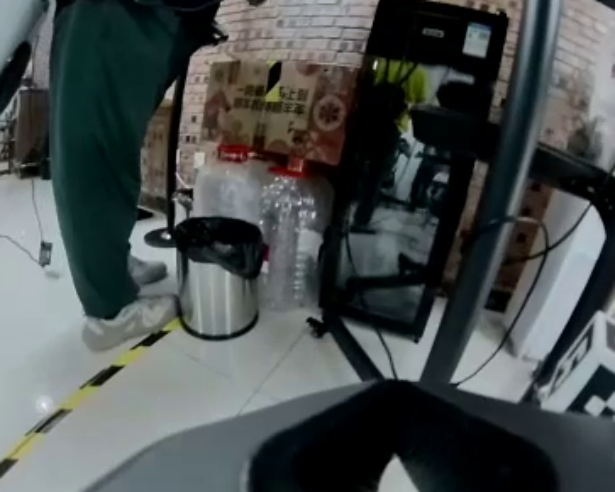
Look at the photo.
> Give a pixel on the steel bin, and its distance along the optical axis in m. Not visible? Then just say N/A.
<221, 279>, 0.69 m
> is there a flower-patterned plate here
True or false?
False.
